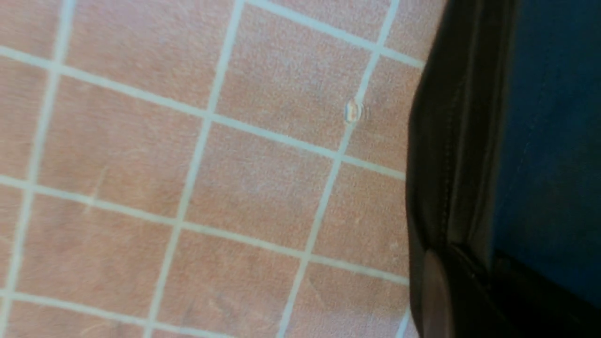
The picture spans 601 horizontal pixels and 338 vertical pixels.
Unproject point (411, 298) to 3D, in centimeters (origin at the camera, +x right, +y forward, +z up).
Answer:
(4.3, 16.7, -4.9)

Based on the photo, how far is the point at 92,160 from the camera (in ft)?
0.453

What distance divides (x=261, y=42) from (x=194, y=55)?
2.2 cm

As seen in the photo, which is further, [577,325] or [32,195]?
[32,195]

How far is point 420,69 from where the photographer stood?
149 mm

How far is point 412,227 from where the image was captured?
160 millimetres

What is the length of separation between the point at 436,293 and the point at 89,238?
0.112 meters

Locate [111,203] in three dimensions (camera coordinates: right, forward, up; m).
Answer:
(-0.064, 0.142, -0.010)

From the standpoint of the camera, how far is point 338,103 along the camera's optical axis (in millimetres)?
147

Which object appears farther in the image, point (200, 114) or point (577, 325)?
point (200, 114)

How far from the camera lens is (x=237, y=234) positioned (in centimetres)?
15.2

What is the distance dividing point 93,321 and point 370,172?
0.112m

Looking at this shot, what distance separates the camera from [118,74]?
0.437ft

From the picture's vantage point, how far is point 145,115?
0.451 feet

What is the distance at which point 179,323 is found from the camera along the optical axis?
156 millimetres

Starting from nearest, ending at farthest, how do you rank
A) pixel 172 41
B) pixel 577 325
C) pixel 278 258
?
pixel 577 325
pixel 172 41
pixel 278 258

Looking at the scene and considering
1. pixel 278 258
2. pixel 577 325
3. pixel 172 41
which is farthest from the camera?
pixel 278 258

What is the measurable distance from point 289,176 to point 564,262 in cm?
12.1

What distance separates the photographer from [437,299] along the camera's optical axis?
4.12 inches

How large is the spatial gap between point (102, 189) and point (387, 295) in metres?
0.111

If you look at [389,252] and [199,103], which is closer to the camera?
[199,103]

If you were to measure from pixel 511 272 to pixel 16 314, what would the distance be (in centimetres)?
15.6

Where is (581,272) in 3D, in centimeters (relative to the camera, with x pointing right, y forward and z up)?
(11.7, 17.8, -4.1)
